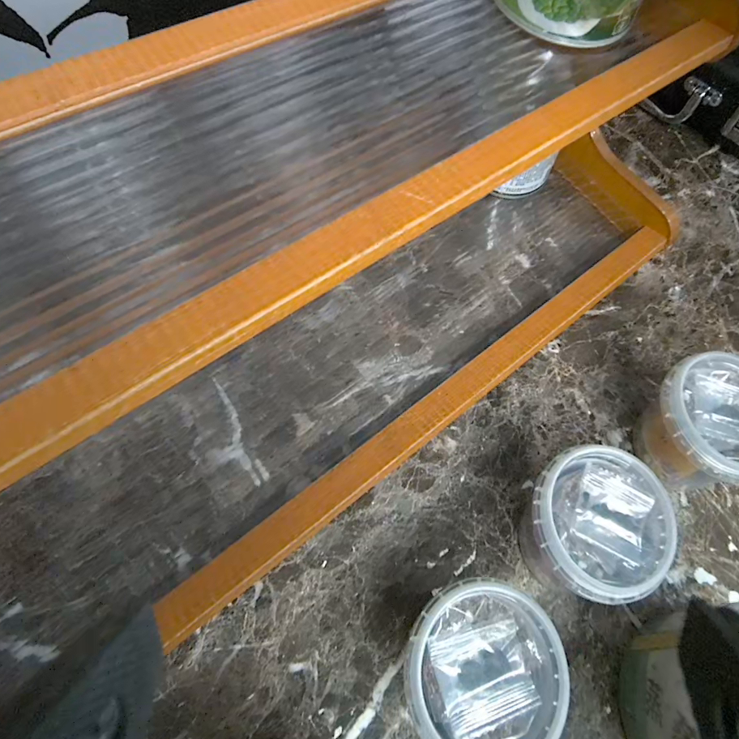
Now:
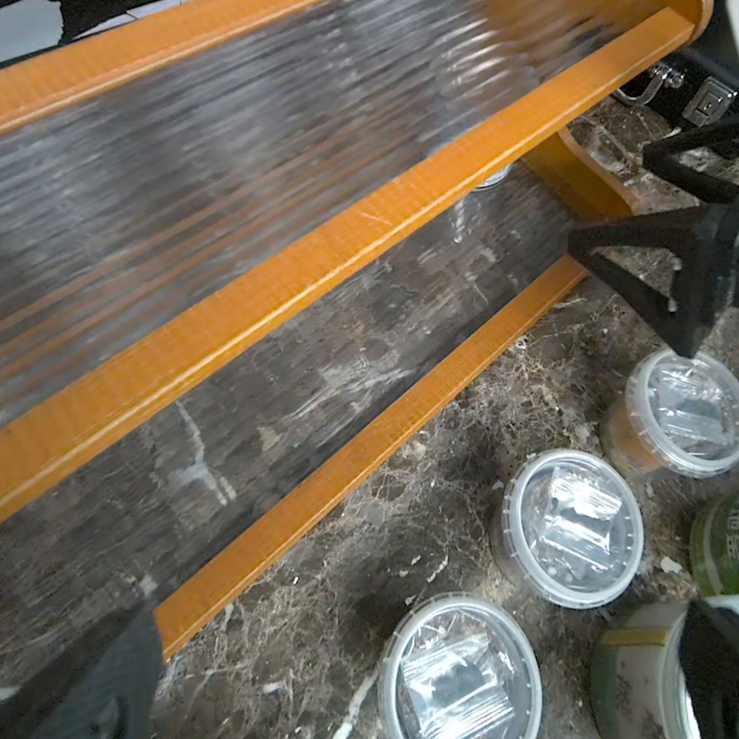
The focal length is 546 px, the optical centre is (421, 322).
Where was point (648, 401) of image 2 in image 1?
[683, 403]
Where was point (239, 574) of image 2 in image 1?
[270, 550]
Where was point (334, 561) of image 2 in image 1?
[362, 548]
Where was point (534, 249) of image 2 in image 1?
[568, 256]
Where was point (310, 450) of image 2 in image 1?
[343, 438]
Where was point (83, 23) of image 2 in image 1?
[146, 36]
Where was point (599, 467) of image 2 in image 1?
[631, 464]
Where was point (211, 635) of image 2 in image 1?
[240, 611]
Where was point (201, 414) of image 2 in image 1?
[239, 398]
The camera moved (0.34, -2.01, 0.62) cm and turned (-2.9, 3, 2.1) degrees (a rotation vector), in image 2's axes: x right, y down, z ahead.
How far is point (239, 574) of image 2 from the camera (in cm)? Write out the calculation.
Same point in image 1: (270, 550)
Lens distortion: small, but non-square pixels can throw off triangulation
Depth by eye ≈ 26.9 cm
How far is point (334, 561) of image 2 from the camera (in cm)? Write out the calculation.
Same point in image 1: (362, 548)
Lens distortion: small, but non-square pixels can throw off triangulation
Depth by eye ≈ 30.0 cm
